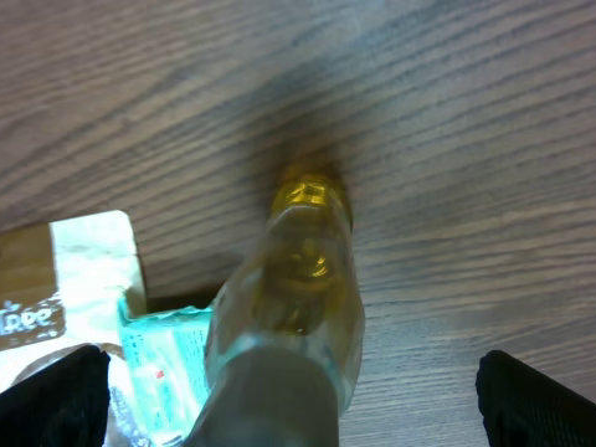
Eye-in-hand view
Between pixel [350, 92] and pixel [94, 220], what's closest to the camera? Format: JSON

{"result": "pixel [350, 92]"}

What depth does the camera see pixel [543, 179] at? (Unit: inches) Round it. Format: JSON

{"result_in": 8}

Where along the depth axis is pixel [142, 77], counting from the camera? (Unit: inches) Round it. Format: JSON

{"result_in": 8}

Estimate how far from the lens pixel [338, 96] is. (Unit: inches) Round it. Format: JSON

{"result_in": 8}

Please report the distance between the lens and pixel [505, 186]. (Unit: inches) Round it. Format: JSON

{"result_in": 8}

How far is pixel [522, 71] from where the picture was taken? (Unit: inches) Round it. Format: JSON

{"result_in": 8}

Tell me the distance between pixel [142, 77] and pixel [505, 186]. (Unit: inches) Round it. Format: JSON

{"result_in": 8}

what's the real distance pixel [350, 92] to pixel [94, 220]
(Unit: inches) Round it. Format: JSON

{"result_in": 6}

